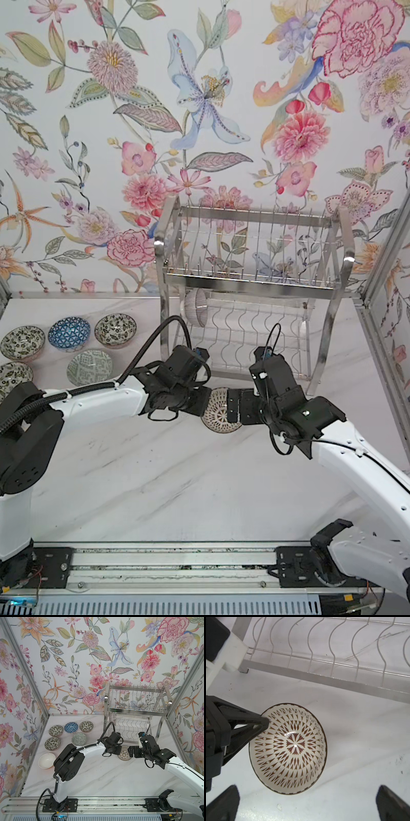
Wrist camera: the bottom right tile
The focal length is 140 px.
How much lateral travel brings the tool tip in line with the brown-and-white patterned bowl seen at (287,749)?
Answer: 1.1 in left
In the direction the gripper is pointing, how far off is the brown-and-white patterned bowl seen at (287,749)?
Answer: around 4.4 in
